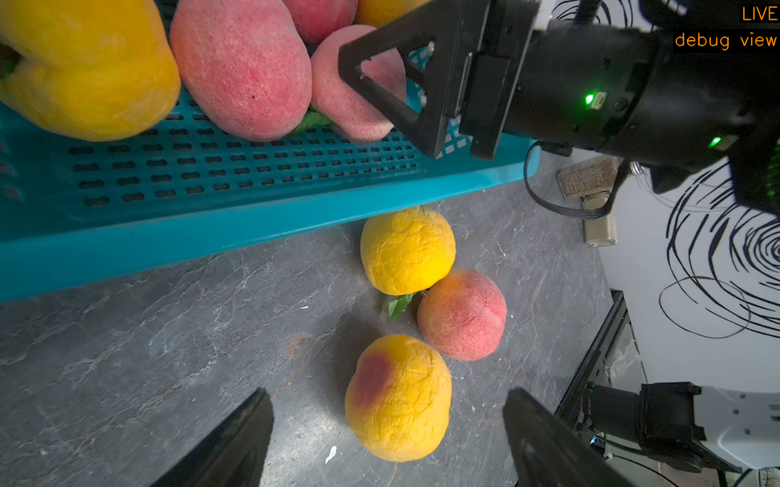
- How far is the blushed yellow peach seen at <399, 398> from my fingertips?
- 9 centimetres
